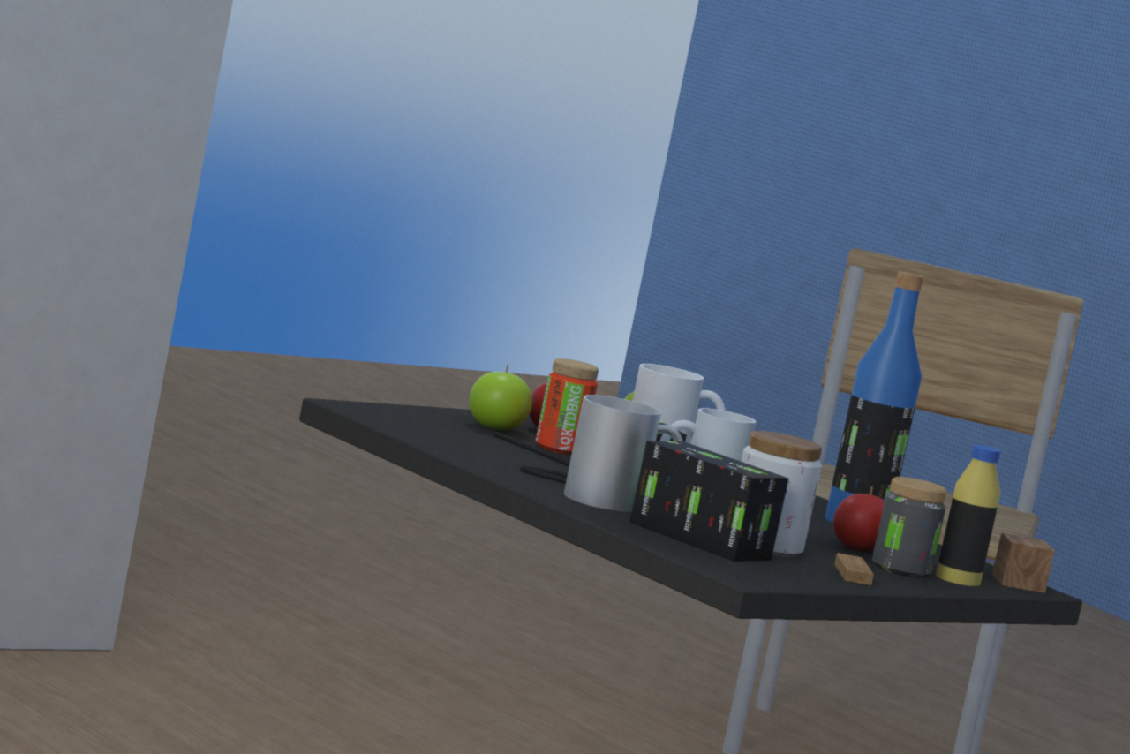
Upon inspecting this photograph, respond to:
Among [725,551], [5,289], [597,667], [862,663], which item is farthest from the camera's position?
[862,663]

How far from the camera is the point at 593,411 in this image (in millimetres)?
3644

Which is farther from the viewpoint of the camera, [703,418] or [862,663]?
[862,663]

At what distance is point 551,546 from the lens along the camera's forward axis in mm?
7031

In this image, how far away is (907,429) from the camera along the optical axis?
12.597 feet

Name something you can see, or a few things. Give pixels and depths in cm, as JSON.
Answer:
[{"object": "jar", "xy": [564, 403], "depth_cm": 393.0}, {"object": "box", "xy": [709, 501], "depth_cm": 352.0}]

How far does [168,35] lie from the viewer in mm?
5222

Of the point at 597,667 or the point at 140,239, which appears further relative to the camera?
the point at 597,667

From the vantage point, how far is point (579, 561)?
6.943 m

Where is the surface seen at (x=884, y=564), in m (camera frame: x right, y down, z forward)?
(0.350, 0.206, 3.609)

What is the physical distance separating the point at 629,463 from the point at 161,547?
2.771 m

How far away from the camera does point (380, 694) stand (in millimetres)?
5514

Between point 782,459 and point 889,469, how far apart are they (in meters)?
0.315

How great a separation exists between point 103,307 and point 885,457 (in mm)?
1831

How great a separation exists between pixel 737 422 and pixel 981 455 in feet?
0.935

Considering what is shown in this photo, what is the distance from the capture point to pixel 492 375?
157.57 inches

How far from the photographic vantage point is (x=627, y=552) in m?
3.496

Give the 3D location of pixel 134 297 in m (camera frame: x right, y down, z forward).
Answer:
(-0.692, -0.127, 5.300)
